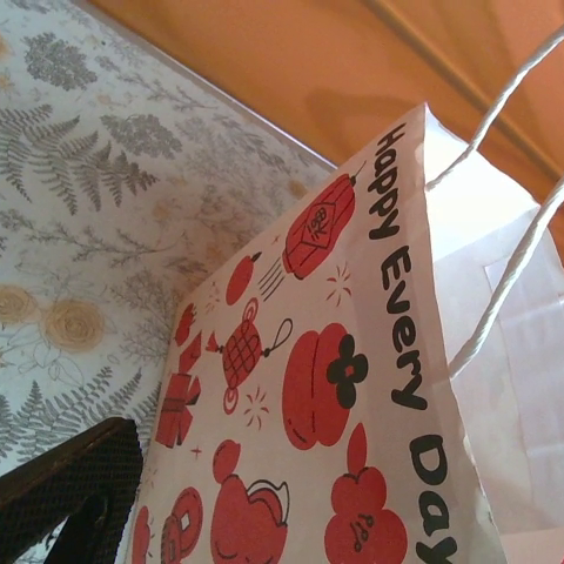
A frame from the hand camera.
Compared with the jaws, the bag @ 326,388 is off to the left.
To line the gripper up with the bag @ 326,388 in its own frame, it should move 1.3 centimeters left and 5.7 centimeters down.
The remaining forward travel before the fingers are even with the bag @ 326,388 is 8.5 centimeters.
